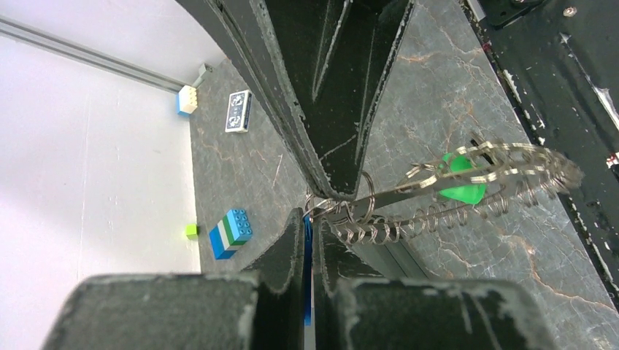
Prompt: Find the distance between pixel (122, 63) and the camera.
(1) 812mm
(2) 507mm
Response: 1

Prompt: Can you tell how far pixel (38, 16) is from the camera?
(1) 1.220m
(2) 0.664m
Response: 2

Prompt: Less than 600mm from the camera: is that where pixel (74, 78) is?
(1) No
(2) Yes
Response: 1

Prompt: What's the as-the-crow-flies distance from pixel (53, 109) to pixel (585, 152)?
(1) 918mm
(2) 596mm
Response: 1

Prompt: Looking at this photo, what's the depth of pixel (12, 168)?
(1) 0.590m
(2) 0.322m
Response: 1

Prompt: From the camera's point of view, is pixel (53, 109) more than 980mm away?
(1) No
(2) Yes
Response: 1

